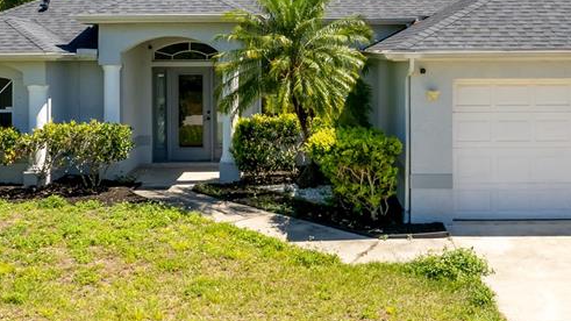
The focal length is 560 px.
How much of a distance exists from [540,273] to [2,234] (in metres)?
7.75

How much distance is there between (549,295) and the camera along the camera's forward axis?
6199mm

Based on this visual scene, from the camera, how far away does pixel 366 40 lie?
36.1 ft

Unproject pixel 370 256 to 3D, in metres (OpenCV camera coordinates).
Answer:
(1.18, 1.29, 7.72)

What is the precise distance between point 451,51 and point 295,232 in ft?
12.3

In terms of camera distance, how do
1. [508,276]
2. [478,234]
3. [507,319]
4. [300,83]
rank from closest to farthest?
[507,319] → [508,276] → [478,234] → [300,83]

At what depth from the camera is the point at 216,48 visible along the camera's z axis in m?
12.0

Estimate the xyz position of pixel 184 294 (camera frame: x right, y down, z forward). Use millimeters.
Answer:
(-1095, 1470, 6629)

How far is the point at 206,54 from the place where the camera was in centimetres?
1412

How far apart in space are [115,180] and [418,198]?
6.83 meters

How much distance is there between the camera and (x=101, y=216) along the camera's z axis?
9960 mm

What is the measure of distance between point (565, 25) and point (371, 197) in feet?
14.6

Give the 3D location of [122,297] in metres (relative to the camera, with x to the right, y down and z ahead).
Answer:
(-1.75, 1.47, 6.62)

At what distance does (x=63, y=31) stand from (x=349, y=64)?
24.6ft

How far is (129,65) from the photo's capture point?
1332cm

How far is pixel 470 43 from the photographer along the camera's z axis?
8.56 meters

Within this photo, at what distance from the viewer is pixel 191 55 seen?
47.1ft

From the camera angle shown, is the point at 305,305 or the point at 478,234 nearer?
the point at 305,305

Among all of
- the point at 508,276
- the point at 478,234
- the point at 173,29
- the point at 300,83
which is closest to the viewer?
the point at 508,276

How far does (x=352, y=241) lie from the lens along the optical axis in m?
8.46

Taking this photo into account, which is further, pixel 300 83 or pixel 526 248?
pixel 300 83

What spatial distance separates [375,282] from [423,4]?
28.1 feet

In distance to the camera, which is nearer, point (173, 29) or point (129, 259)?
point (129, 259)
